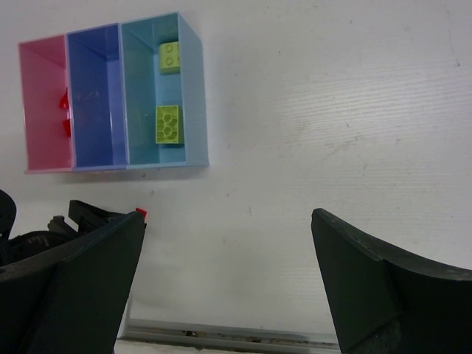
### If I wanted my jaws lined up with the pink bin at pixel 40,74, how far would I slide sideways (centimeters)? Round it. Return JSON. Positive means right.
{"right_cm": -26}

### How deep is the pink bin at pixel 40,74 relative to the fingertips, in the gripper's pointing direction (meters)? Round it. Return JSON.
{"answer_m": 0.28}

